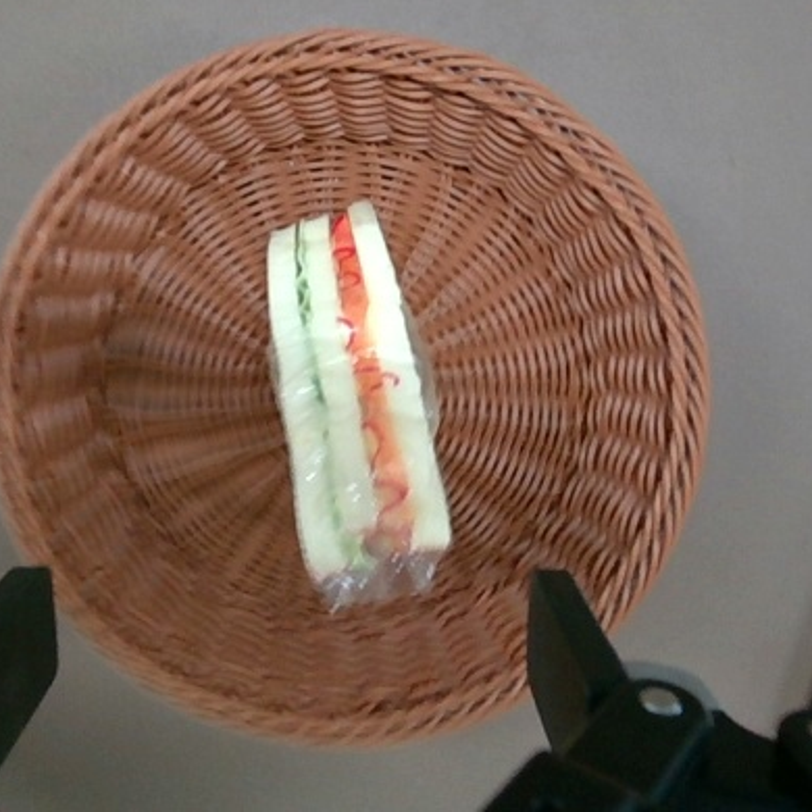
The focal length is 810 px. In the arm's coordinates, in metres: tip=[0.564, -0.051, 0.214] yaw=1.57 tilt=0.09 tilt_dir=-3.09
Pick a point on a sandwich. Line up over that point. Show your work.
Sandwich: at (352, 407)
Spot straight below the gripper: (320, 455)
Offset right in the picture ≈ 0.011 m
Offset up in the picture ≈ 0.015 m
Picture right, in the arm's axes = (cos(yaw), sin(yaw)) = (cos(1.57), sin(1.57)) = (0.001, 1.000)
Picture up, in the arm's axes = (-sin(yaw), cos(yaw)) = (-1.000, 0.001)
Move = offset right * picture right + offset up * picture up = 0.011 * (0.001, 1.000) + 0.015 * (-1.000, 0.001) = (-0.015, 0.011) m
Target = tip + move = (0.564, -0.051) + (-0.015, 0.011) = (0.549, -0.040) m
Distance to move = sqrt((-0.015)^2 + 0.011^2) = 0.019 m
Lined up to begin with (within 0.02 m)? 0.019 < 0.02, so yes
